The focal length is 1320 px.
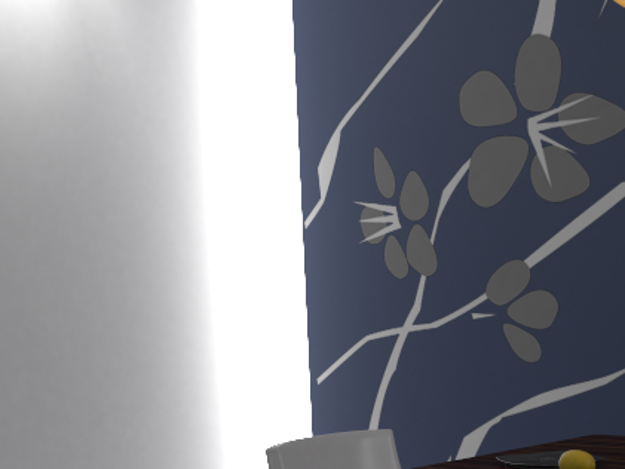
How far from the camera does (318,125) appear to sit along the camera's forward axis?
6.05 meters

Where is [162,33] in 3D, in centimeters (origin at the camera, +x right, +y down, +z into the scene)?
(-68, -91, 599)

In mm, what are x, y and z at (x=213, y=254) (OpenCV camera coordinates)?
(-463, 94, 6115)

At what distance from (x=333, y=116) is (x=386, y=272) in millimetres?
763

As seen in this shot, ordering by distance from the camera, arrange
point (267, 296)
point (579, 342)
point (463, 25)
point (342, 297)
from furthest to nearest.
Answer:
point (267, 296) > point (342, 297) > point (463, 25) > point (579, 342)

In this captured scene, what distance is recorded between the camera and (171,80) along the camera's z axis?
6008 millimetres

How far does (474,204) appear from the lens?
17.8 feet

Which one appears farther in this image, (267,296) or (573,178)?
(267,296)

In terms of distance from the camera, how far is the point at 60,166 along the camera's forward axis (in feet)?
18.2

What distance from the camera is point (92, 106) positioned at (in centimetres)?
568

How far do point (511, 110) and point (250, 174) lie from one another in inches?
58.9

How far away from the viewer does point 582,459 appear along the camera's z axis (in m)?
2.99

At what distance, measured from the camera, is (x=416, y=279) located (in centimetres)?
564

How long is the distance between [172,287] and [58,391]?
77 centimetres

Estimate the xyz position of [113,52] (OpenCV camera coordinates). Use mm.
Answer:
(-872, -794, 5783)

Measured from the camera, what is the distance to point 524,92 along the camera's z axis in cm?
526

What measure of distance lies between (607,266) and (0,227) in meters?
2.39

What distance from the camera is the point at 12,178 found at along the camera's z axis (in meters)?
5.36

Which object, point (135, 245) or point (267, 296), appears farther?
point (267, 296)

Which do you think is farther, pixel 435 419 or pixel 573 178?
pixel 435 419

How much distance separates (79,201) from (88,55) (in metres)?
0.63

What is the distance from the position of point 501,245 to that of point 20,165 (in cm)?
199

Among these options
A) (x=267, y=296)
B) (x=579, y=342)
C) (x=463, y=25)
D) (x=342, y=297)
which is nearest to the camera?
(x=579, y=342)
